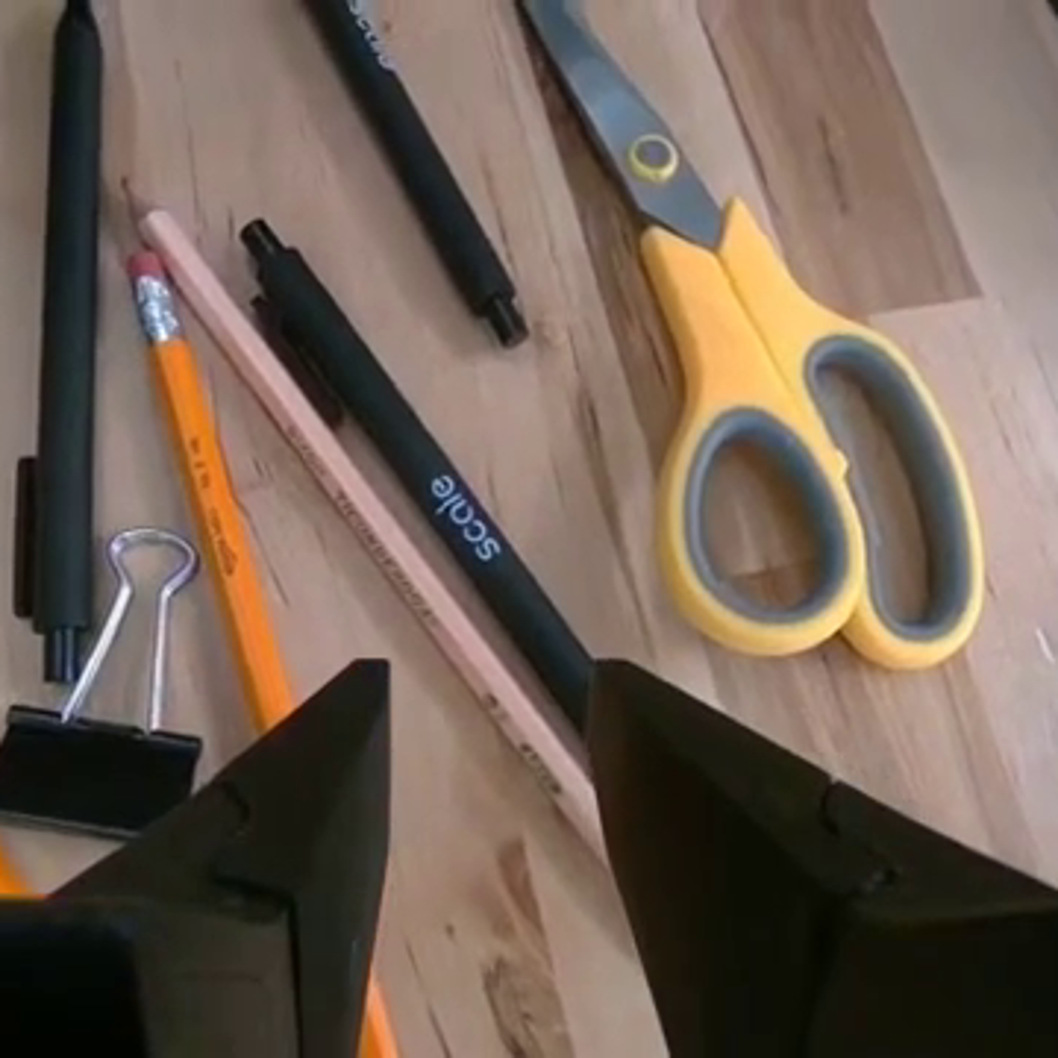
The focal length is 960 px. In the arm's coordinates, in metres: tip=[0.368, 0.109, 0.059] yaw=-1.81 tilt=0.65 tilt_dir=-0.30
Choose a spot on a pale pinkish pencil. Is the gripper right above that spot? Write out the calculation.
Pale pinkish pencil: pixel (439, 612)
Spot straight below the gripper: (455, 739)
Offset right in the image ≈ -0.003 m
Offset up in the image ≈ 0.022 m
Image right, in the arm's axes = (cos(yaw), sin(yaw)) = (cos(-1.81), sin(-1.81)) = (-0.237, -0.972)
Image up, in the arm's axes = (-sin(yaw), cos(yaw)) = (0.972, -0.237)
Move = offset right · image right + offset up · image up = -0.003 · (-0.237, -0.972) + 0.022 · (0.972, -0.237) = (0.022, -0.002) m
Goal = tip + move = (0.368, 0.109) + (0.022, -0.002) = (0.390, 0.107) m
Length of the move = √(0.022² + (-0.002)²) = 0.022 m
Lined up (within 0.02 m)? 0.022 ≥ 0.02, so no
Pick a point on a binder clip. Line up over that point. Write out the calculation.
Binder clip: pixel (86, 774)
Spot straight below the gripper: (455, 739)
Offset right in the image ≈ -0.062 m
Offset up in the image ≈ -0.007 m
Image right, in the arm's axes = (cos(yaw), sin(yaw)) = (cos(-1.81), sin(-1.81)) = (-0.237, -0.972)
Image up, in the arm's axes = (-sin(yaw), cos(yaw)) = (0.972, -0.237)
Move = offset right · image right + offset up · image up = -0.062 · (-0.237, -0.972) + (-0.007) · (0.972, -0.237) = (0.008, 0.062) m
Goal = tip + move = (0.368, 0.109) + (0.008, 0.062) = (0.376, 0.171) m
Length of the move = √(0.008² + 0.062²) = 0.063 m
Lined up already (within 0.02 m)? 0.063 ≥ 0.02, so no
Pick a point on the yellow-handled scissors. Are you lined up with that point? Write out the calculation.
Yellow-handled scissors: pixel (765, 342)
Spot straight below the gripper: (455, 739)
Offset right in the image ≈ 0.061 m
Offset up in the image ≈ 0.076 m
Image right, in the arm's axes = (cos(yaw), sin(yaw)) = (cos(-1.81), sin(-1.81)) = (-0.237, -0.972)
Image up, in the arm's axes = (-sin(yaw), cos(yaw)) = (0.972, -0.237)
Move = offset right · image right + offset up · image up = 0.061 · (-0.237, -0.972) + 0.076 · (0.972, -0.237) = (0.059, -0.077) m
Goal = tip + move = (0.368, 0.109) + (0.059, -0.077) = (0.427, 0.032) m
Length of the move = √(0.059² + (-0.077)²) = 0.097 m
Lined up (within 0.02 m)? 0.097 ≥ 0.02, so no
